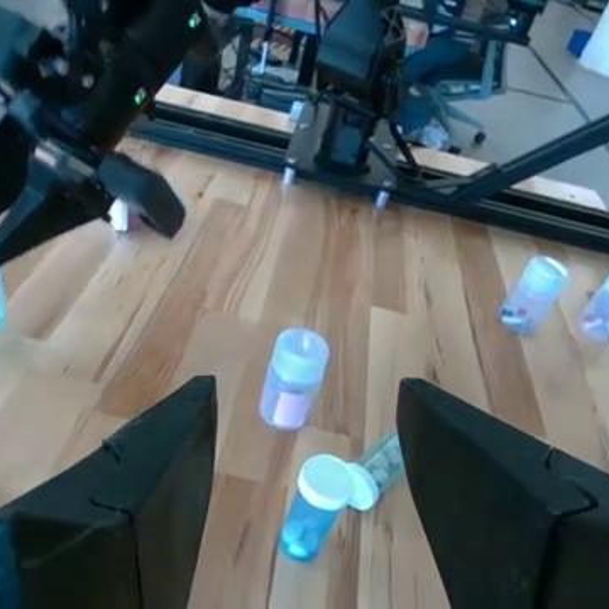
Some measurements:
How far off are the gripper fingertips from the blue bottle located at (315, 501)? A rough figure will do. Tell me briefly.
Answer: The separation between the fingertips and the blue bottle located at (315, 501) measures 158 millimeters.
From fingertips to the pink bottle located at (293, 376), what's the distance? A rough figure will do. Tell me briefly.
Answer: The pink bottle located at (293, 376) lies roughly 213 millimeters from the fingertips.
